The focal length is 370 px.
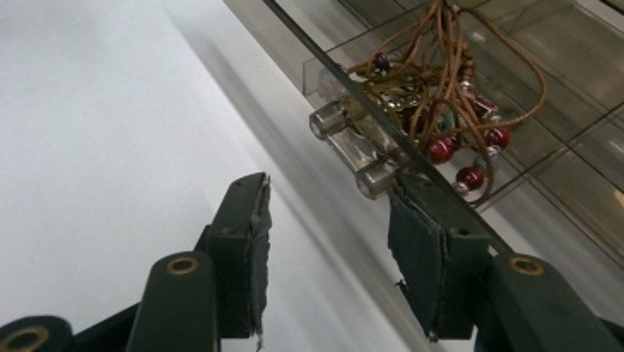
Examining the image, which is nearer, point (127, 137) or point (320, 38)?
point (127, 137)

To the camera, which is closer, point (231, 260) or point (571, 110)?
point (231, 260)

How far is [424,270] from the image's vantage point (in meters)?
0.080

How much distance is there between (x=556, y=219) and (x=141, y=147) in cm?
18.3

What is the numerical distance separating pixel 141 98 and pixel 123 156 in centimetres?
3.3

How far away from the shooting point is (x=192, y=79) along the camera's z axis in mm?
186

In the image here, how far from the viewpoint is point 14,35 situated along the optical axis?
192 mm

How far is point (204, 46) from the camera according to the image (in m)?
0.198

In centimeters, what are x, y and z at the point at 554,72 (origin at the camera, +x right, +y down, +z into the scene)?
(12.8, -5.5, 20.1)

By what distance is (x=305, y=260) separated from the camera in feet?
0.469

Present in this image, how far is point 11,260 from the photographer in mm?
133

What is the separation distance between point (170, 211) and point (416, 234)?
0.339ft

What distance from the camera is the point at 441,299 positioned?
75 mm

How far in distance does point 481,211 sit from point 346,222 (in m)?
0.059

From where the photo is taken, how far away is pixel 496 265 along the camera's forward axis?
6.8 cm

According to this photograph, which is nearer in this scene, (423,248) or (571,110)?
(423,248)

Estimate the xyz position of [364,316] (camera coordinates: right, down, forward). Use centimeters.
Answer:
(1.9, 5.1, 13.4)
